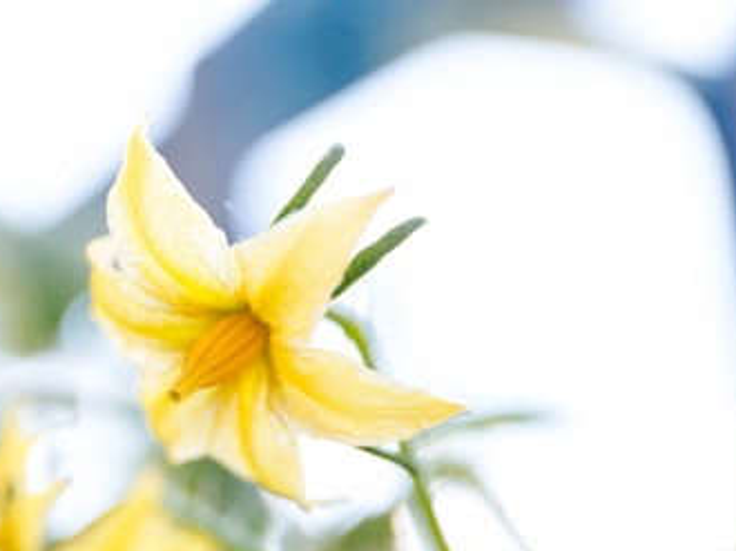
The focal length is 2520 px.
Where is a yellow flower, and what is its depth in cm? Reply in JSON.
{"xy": [239, 329], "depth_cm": 15.2}
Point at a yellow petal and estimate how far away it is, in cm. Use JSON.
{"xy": [351, 400], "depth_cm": 14.5}
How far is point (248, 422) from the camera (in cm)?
15.3
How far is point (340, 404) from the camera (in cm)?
14.6
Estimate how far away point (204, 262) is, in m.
0.150
